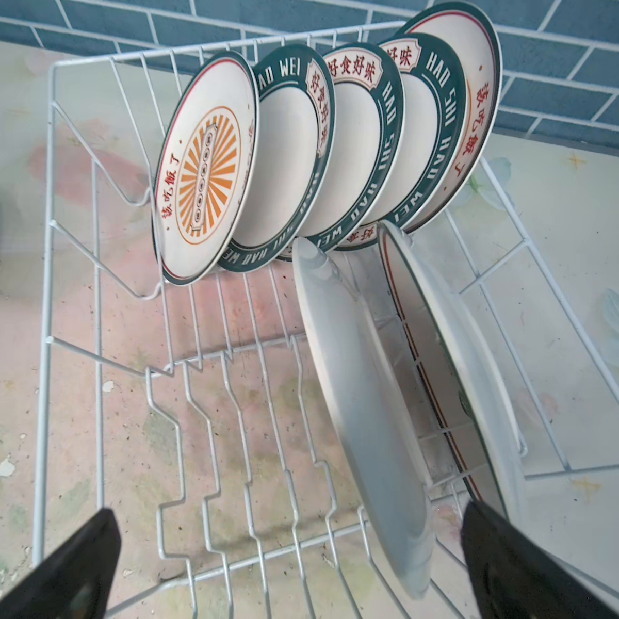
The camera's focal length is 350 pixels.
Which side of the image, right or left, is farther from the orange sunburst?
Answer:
right
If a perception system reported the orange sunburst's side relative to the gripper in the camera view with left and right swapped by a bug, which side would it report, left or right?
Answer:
right
